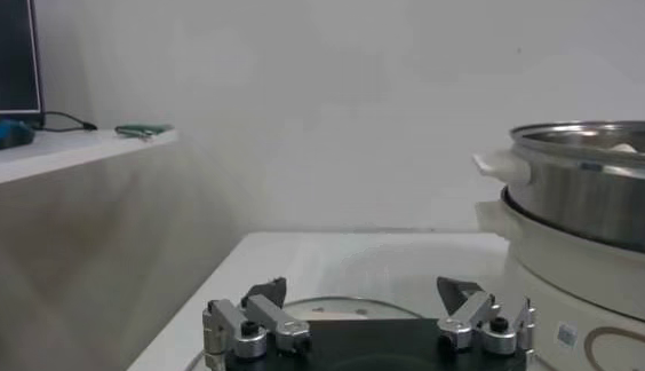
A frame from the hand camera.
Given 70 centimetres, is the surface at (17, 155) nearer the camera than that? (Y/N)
Y
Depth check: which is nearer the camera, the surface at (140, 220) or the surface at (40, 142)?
surface at (40, 142)
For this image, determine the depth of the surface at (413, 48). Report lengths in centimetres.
64.4
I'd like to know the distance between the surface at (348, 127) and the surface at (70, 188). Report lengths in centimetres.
59.6
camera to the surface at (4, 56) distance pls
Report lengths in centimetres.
66.2
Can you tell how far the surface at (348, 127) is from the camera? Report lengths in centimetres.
69.6
